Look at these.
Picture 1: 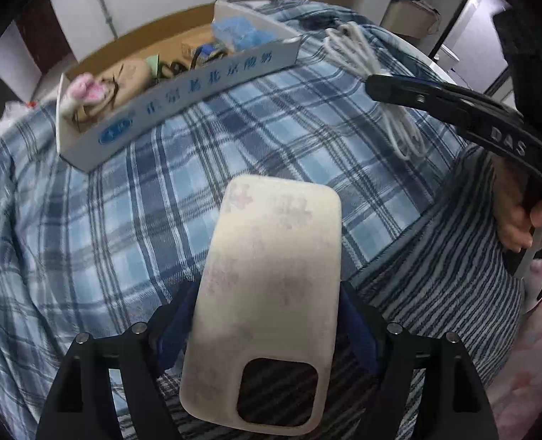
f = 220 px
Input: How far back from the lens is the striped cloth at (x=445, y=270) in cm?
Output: Roughly 14.1 cm.
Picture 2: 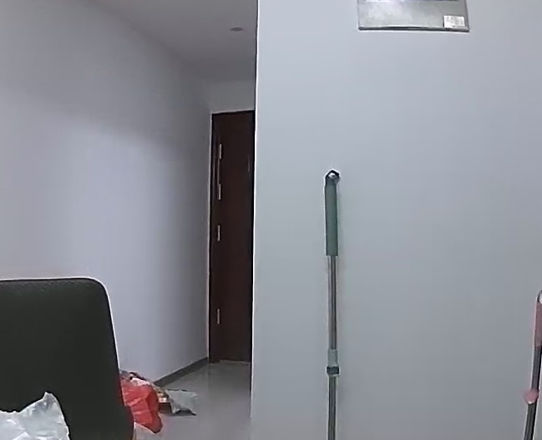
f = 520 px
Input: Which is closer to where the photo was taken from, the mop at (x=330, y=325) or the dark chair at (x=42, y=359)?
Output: The dark chair sits closer.
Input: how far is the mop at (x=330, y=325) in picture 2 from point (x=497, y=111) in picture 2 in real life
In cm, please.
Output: That's roughly 78.5 cm.
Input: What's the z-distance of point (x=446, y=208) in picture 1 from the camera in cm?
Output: I'd estimate 15.9 cm.
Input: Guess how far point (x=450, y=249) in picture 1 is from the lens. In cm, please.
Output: It's about 14.7 cm away.
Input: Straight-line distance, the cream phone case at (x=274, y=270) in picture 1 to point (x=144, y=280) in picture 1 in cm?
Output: The distance is about 8.7 cm.
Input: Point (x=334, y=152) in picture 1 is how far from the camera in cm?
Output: Its depth is about 16.5 cm.
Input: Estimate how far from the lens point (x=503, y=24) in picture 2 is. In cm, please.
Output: Close to 135.1 cm.
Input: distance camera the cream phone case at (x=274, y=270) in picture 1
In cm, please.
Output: Approximately 11.3 cm.
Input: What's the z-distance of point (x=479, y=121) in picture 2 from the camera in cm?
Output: I'd say 135.7 cm.
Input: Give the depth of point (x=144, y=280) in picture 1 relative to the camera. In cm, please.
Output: Depth: 12.2 cm.
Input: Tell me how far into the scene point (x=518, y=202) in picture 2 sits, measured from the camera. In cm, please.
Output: Looks like 130.8 cm.
